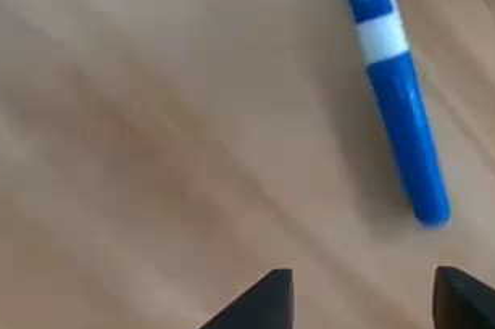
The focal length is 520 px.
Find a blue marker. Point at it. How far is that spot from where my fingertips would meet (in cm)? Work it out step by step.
Where the fingertips would meet: at (367, 287), depth ≈ 10.9 cm
Blue marker: at (379, 23), depth ≈ 13.3 cm
Forward = object depth - fingertip depth = 13.3 - 10.9 = 2.4 cm
Right of the fingertips ≈ 0.5 cm
Down from the fingertips ≈ -6.3 cm
Total distance = sqrt(forward^2 + right^2 + down^2) = sqrt(2.4^2 + 0.5^2 + (-6.3)^2) = 6.8 cm
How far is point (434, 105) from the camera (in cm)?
15.2
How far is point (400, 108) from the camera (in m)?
0.14
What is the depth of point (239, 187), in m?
0.15
